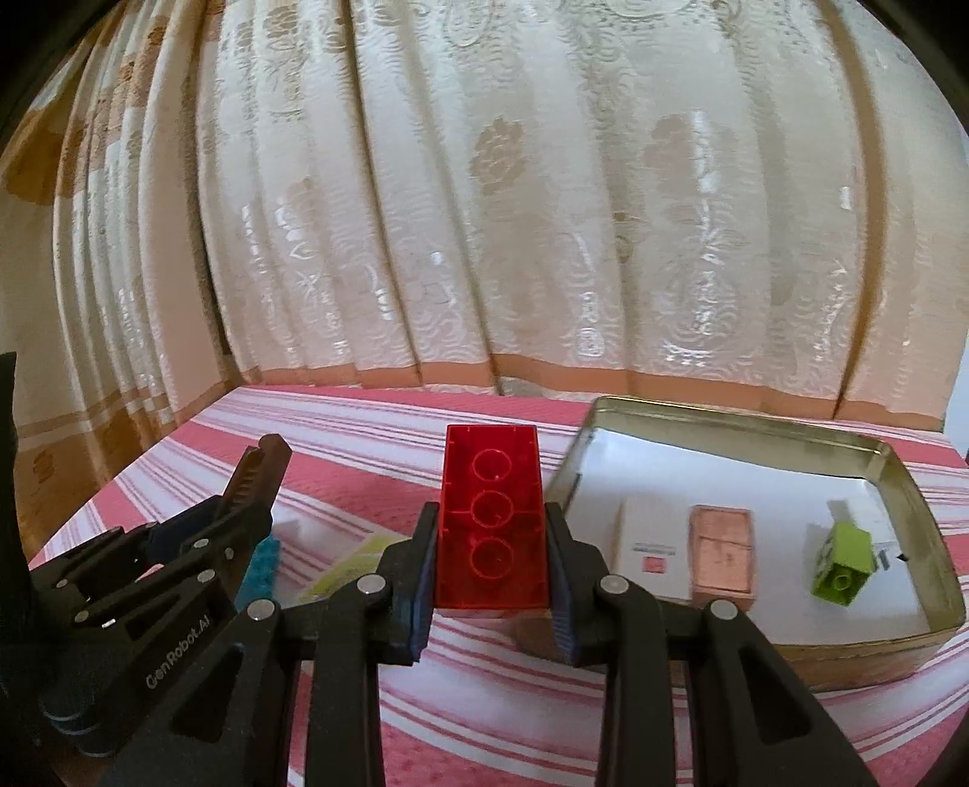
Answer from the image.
If the photo is flipped horizontally, on which side of the comb seen at (x=258, y=470) would the translucent red brick seen at (x=489, y=521) appear: right or left?
Left

Suppose a robot must pull the white box seen at (x=651, y=545), not push it, so it ends up further off-centre in the image. Which side of the white box seen at (x=651, y=545) should the gripper hold, left or right?
Right

If the translucent red brick seen at (x=489, y=521) were put where the comb seen at (x=258, y=470) is and the comb seen at (x=258, y=470) where the translucent red brick seen at (x=489, y=521) is, would the comb seen at (x=258, y=470) be moving toward the camera?
Yes

Sorting the image centre and the copper-coloured block seen at (x=724, y=554) by x descending, which comes first, the centre or the object?
The object

If you widened the canvas to add room next to the copper-coloured block seen at (x=724, y=554) on the side away from the comb seen at (x=258, y=470), which edge would you extend, right or left?
Right

Relative to the white box seen at (x=651, y=545), is the camera's pointing error a rightward one?
No

